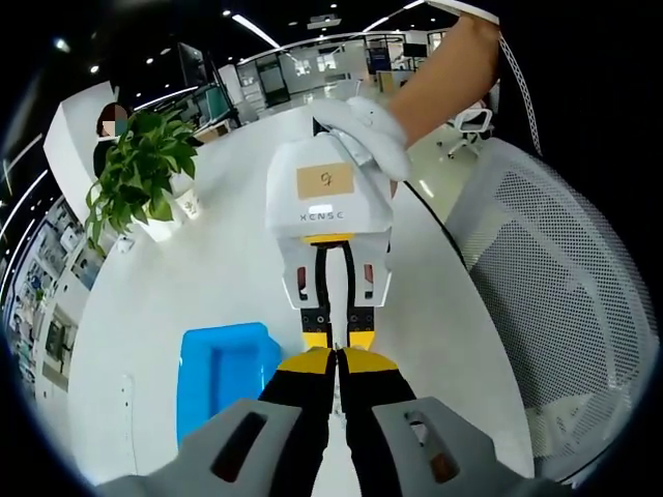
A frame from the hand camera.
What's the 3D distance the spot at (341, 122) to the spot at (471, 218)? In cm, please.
26.2

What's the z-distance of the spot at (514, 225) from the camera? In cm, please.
21.3

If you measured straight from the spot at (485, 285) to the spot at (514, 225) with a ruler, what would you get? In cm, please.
10.0

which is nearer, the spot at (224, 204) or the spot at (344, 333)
spot at (344, 333)

